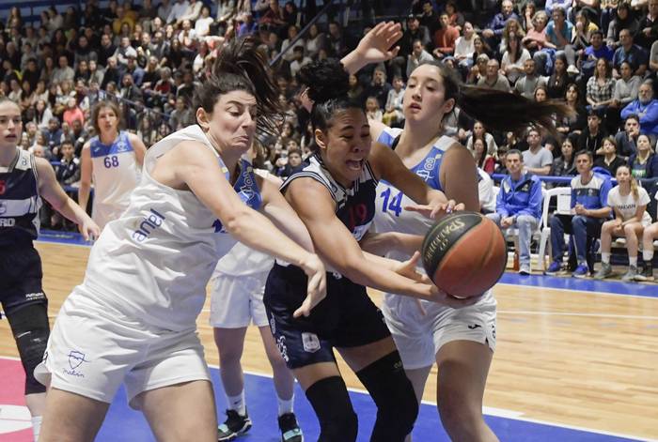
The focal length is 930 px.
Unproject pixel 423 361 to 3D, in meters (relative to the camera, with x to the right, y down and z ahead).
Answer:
(0.39, 0.58, 3.85)

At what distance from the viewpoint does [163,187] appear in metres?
2.90

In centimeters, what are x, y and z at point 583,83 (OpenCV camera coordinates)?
(336, -183, 1235)

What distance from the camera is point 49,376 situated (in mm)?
2980

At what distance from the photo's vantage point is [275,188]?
317cm

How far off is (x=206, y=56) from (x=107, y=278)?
14.3 metres

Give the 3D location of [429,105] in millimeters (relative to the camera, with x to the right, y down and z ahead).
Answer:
(406, -469, 3785)

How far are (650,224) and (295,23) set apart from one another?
857 cm

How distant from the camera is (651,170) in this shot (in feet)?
36.1

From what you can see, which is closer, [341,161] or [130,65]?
[341,161]

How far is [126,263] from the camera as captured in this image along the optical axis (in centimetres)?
293

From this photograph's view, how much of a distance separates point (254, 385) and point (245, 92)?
309cm

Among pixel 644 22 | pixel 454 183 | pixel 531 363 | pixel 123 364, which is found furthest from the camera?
pixel 644 22

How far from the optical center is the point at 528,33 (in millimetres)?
13312

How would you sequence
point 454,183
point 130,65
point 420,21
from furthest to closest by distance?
point 130,65
point 420,21
point 454,183

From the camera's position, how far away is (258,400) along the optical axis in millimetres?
5438

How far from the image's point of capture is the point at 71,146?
16.0 metres

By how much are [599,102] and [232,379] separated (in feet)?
28.3

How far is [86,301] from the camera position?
295 centimetres

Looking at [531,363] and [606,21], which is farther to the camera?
[606,21]

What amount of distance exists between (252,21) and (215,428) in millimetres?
15105

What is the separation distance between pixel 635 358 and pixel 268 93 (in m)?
4.18

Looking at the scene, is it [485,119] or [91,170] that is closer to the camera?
[485,119]
